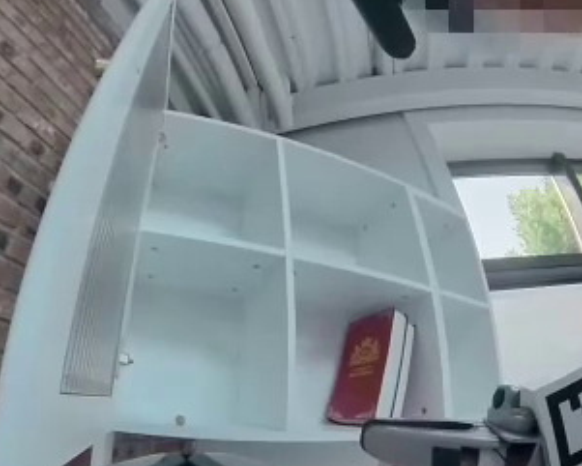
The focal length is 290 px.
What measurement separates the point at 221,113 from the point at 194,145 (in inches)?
29.69

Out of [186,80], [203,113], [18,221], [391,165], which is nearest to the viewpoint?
[18,221]

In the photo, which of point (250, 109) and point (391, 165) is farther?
point (391, 165)

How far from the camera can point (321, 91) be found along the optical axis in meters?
1.68

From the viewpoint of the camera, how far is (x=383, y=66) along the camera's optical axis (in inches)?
63.94

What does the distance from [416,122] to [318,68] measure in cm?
58.2

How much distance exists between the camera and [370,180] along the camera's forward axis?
2.833 ft

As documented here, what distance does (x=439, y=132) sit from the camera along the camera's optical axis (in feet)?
5.37

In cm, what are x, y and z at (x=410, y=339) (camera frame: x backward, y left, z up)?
(-69.4, -30.0, -24.0)

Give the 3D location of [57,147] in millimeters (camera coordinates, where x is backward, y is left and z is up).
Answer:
(-556, 525, 238)

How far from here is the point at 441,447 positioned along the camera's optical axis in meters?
0.17

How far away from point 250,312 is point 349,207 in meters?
0.47

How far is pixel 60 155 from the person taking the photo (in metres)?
0.56

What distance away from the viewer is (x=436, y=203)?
938 millimetres

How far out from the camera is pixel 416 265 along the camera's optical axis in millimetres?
780

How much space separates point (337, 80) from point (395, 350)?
5.054 ft

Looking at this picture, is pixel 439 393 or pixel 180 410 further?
pixel 439 393
